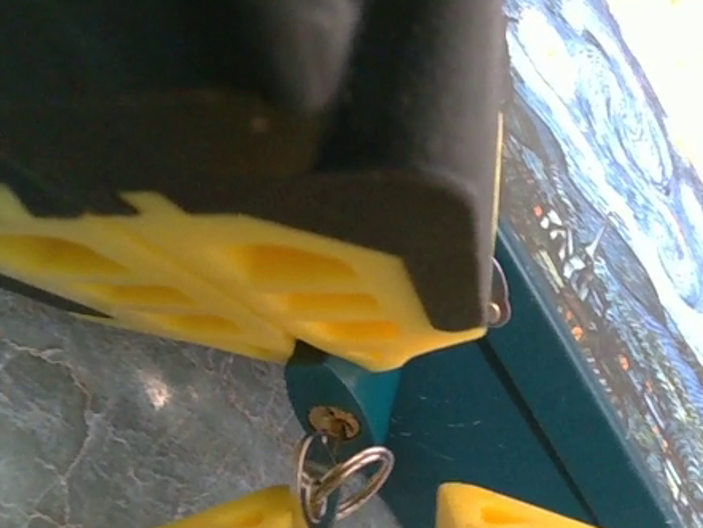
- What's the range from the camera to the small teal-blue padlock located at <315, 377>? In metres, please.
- 0.079 metres.
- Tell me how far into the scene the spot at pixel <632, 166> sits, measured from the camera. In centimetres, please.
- 16.2 centimetres.
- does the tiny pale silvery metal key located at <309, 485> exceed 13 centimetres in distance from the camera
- Nope.
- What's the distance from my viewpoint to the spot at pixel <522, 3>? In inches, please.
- 5.8 inches.
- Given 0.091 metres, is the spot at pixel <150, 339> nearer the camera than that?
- Nope.
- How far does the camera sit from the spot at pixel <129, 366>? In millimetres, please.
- 134 millimetres.
